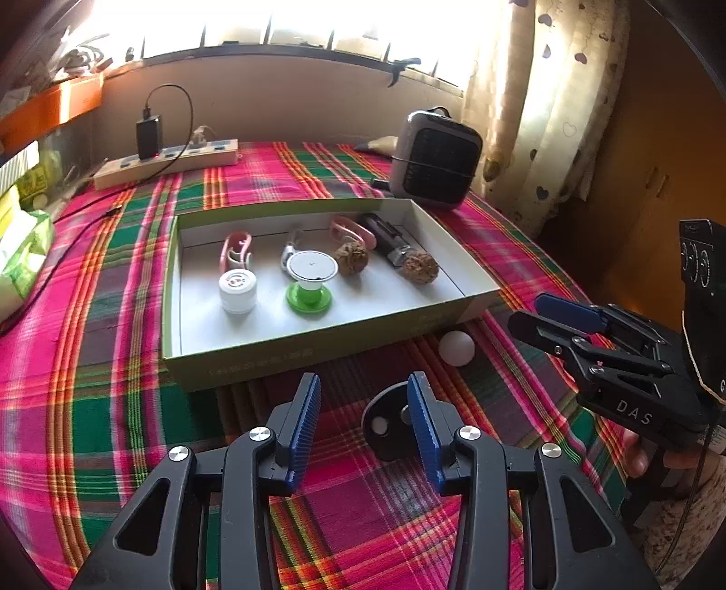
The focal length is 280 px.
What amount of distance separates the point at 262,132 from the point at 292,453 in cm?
63.1

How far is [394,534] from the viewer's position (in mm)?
109

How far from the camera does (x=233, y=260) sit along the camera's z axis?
0.196m

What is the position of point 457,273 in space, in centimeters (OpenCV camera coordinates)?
(9.0, -3.4, 25.3)

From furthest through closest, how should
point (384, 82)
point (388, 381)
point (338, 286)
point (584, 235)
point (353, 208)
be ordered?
point (584, 235) > point (384, 82) > point (353, 208) > point (338, 286) > point (388, 381)

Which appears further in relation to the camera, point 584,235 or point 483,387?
point 584,235

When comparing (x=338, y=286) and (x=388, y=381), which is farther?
(x=338, y=286)

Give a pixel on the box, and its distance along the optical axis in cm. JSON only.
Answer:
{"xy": [318, 350], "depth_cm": 15.6}

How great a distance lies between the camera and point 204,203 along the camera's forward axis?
0.877ft

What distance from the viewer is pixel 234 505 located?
4.8 centimetres

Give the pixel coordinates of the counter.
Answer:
(114,409)

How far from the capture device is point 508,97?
378 mm

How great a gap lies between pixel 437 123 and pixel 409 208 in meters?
0.128

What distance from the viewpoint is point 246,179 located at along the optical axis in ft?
1.049

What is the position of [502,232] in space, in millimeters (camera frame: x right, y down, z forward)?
(224, -123, 398)

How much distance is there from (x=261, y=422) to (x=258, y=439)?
71mm

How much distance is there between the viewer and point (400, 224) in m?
0.309

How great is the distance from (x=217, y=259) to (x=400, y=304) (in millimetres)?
157

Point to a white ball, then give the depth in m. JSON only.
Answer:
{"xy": [456, 347], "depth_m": 0.182}

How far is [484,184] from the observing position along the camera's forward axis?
520 millimetres
